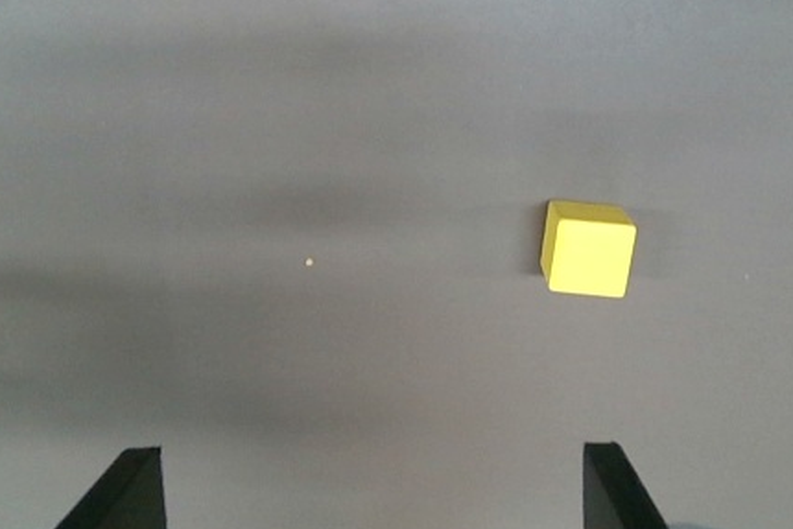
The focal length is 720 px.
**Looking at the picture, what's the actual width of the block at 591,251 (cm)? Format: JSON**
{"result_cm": 5.9}

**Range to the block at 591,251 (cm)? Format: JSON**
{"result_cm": 45.6}

